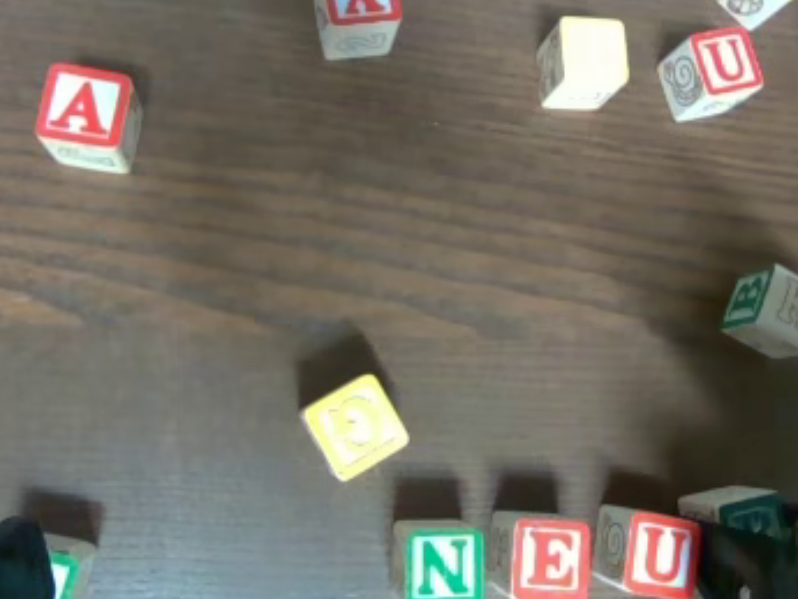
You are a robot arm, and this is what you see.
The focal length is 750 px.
- Quick one, camera's view: which side of the red-edged cube near x=537, y=570 is farther from the gripper, left or right?
- right
- When the red-edged cube near x=537, y=570 is pulled away from the block near x=352, y=422, which side of the red-edged cube near x=537, y=570 goes first, left or right?
- right
- If the photo were read like a map with north at the top, which of the block near x=352, y=422 or the red-edged cube near x=537, y=570 would be further south?
- the red-edged cube
